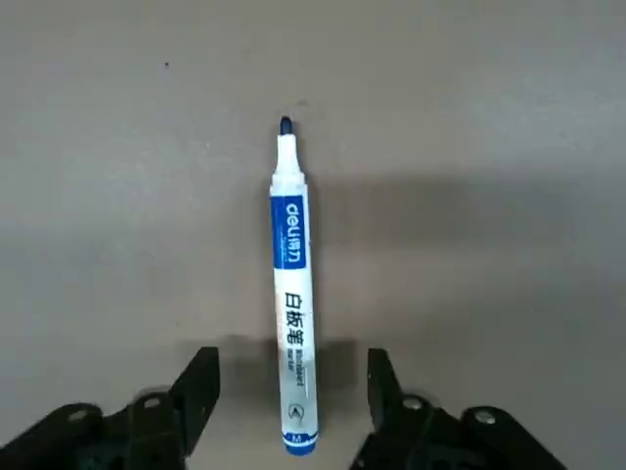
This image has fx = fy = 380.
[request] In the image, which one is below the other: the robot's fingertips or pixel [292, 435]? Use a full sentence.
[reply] In the image, pixel [292, 435] is below the robot's fingertips.
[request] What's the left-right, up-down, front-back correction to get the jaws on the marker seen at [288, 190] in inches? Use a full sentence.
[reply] My fingers reach the marker once I move 0.1 in to the left, 2.8 in up and 0.2 in back.
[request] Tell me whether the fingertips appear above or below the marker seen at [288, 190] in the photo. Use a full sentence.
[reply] The fingertips appear below the marker seen at [288, 190] in the photo.
